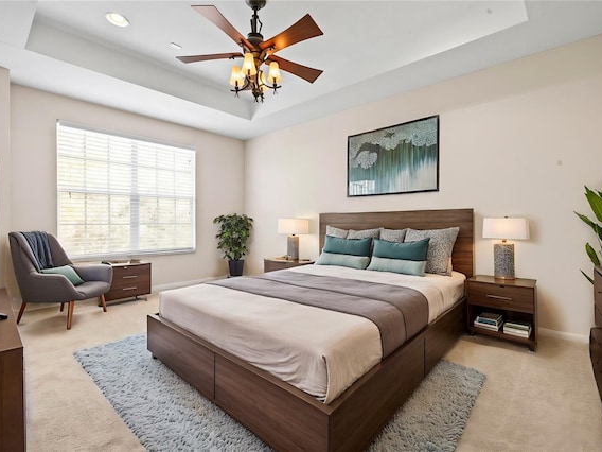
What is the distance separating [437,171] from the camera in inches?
144

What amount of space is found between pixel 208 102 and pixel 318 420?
4.34 m

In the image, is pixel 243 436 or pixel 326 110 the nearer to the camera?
pixel 243 436

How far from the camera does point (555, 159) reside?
114 inches

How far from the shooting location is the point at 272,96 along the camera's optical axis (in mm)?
4581

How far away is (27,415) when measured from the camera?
186 centimetres

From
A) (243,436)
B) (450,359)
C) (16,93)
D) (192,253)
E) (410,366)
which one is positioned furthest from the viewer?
(192,253)

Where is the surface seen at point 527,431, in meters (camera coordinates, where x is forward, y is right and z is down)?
(1.67, 1.27, 1.15)

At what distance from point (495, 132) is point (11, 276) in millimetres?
5846

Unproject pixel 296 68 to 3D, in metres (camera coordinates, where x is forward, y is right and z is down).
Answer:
(2.73, -0.04, -1.42)

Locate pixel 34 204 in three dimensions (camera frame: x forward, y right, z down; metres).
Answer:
(3.95, -3.38, -0.28)

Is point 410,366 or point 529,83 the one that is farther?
point 529,83

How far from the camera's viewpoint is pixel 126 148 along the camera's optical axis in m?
4.77

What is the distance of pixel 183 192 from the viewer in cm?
549

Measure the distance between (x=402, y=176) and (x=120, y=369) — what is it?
11.8 ft

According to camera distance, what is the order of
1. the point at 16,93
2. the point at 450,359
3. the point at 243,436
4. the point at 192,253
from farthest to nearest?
the point at 192,253, the point at 16,93, the point at 450,359, the point at 243,436

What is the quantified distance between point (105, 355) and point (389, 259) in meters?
2.84

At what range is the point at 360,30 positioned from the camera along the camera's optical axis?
309 centimetres

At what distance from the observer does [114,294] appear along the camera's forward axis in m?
4.17

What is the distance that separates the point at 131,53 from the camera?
365cm

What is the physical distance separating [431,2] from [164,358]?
376 cm

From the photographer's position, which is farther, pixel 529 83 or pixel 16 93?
pixel 16 93

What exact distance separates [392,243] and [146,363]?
2630 millimetres
